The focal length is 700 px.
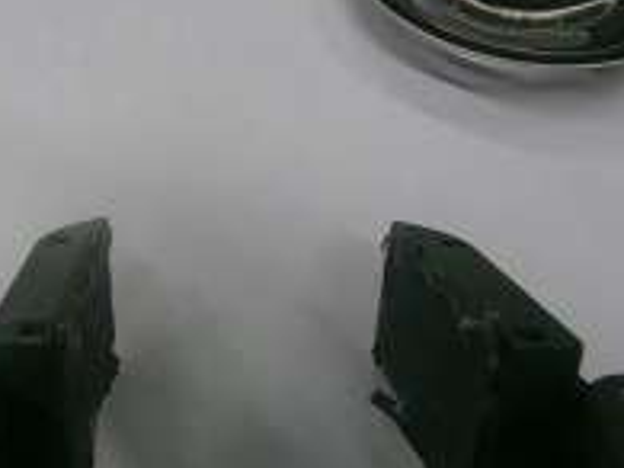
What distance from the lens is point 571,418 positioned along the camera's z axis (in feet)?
0.237

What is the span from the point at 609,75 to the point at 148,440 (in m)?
0.120

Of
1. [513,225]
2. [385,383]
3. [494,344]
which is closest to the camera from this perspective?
[494,344]

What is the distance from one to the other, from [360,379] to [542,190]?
2.08 inches

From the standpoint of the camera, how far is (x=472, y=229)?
5.22 inches

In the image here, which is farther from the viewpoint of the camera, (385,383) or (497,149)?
(497,149)

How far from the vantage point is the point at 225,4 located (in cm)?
16.0

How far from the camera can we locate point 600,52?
14.2cm

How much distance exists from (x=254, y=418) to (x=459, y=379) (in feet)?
0.135

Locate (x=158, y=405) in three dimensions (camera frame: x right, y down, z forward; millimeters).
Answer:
(-24, 27, 107)

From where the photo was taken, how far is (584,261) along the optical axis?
0.132 m

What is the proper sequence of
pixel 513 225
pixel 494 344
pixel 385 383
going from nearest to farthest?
pixel 494 344 → pixel 385 383 → pixel 513 225

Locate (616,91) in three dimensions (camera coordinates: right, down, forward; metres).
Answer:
(0.060, -0.029, 0.156)

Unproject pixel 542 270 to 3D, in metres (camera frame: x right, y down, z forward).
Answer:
(0.039, 0.006, 0.130)

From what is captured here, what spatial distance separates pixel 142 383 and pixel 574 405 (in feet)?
0.208

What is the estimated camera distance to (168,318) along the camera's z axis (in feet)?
0.378

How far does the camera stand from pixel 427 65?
15.5cm

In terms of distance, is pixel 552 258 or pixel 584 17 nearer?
pixel 552 258

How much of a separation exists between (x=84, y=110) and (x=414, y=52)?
0.071 metres

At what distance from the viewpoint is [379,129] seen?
5.65 inches

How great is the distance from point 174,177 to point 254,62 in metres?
0.035

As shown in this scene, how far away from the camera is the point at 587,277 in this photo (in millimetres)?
130

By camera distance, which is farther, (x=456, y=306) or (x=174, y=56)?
(x=174, y=56)
